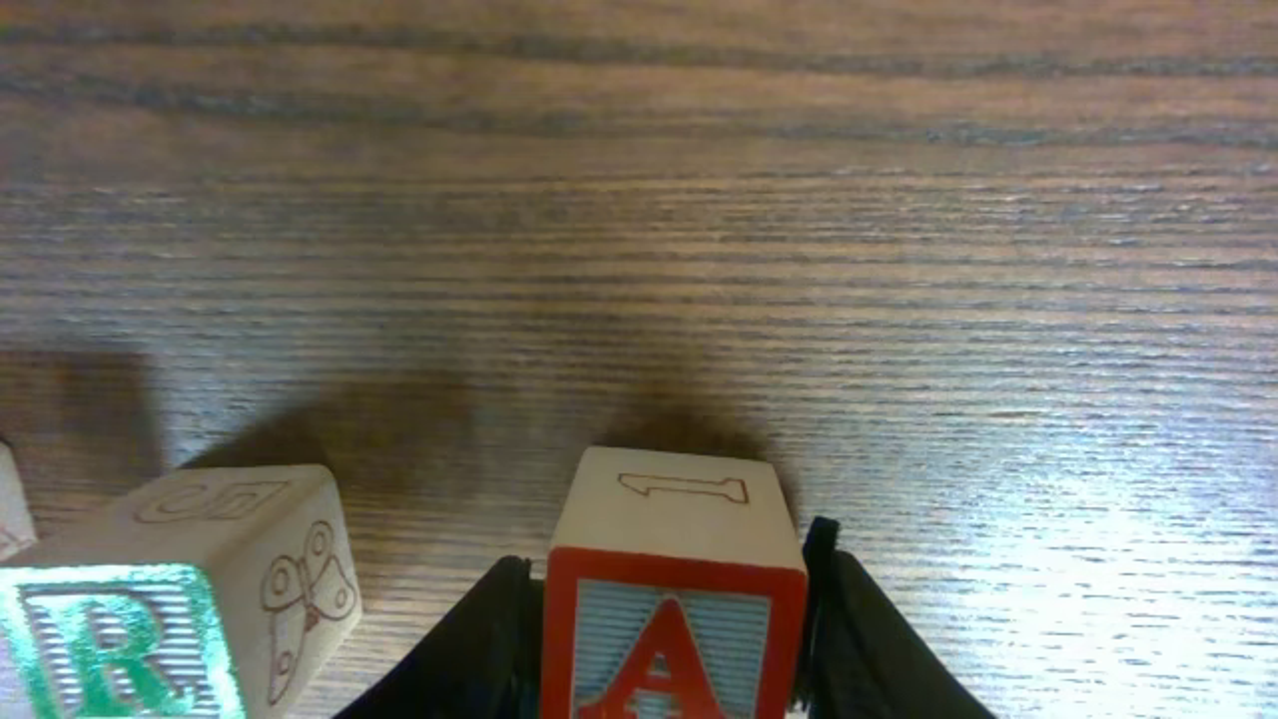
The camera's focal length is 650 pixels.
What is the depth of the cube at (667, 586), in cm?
7.5
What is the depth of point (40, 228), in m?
0.102
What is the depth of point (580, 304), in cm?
9.8
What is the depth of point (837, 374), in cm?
9.8
